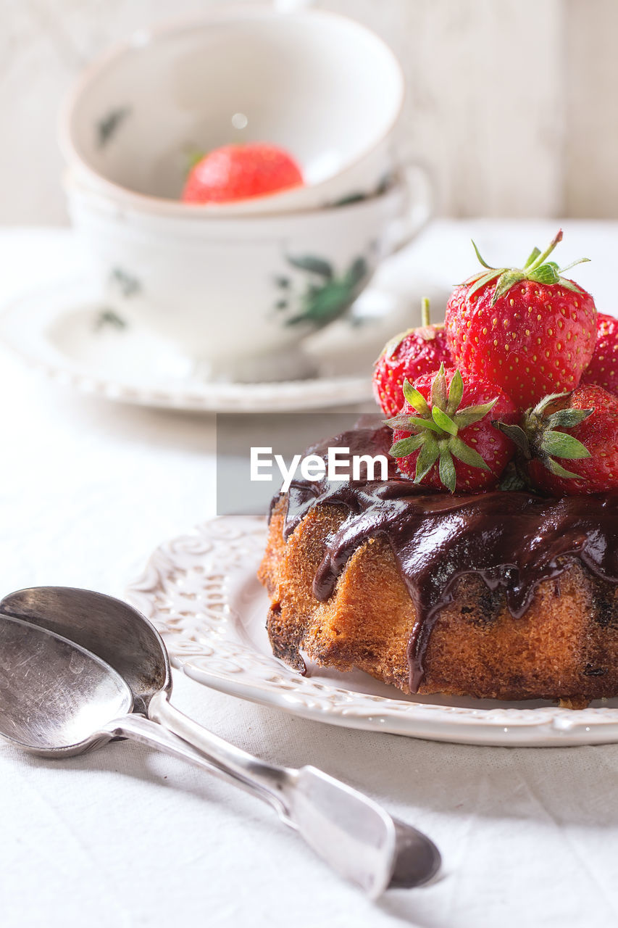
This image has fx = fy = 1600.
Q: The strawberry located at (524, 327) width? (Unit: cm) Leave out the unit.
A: 3.5
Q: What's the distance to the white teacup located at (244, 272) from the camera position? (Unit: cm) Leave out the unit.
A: 55.3
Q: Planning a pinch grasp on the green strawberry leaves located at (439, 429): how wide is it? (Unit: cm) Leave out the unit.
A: 2.7
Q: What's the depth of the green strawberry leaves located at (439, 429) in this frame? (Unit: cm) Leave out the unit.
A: 36.3
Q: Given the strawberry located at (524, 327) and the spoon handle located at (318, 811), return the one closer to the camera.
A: spoon handle
